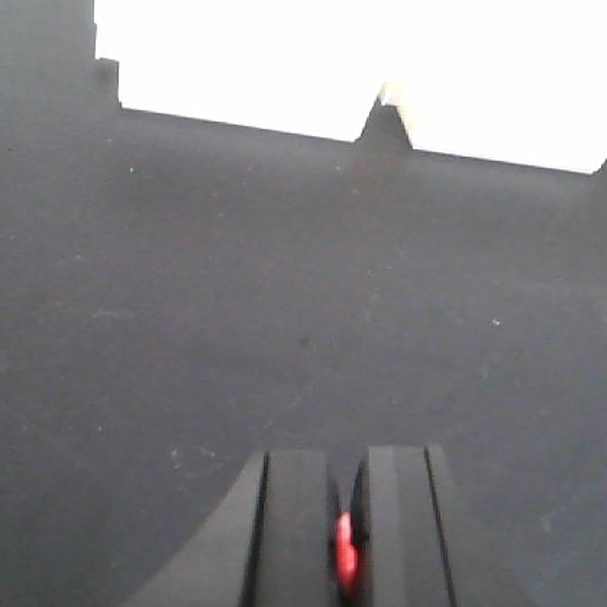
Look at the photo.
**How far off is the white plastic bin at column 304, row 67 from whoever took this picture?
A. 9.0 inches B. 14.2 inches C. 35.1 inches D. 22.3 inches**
B

